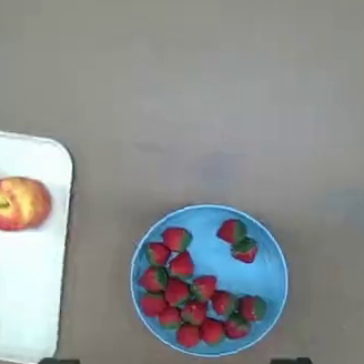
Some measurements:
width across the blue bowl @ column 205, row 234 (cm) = 20
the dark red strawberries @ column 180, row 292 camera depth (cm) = 54
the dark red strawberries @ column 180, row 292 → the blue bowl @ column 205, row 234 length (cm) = 8
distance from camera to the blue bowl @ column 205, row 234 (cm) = 55
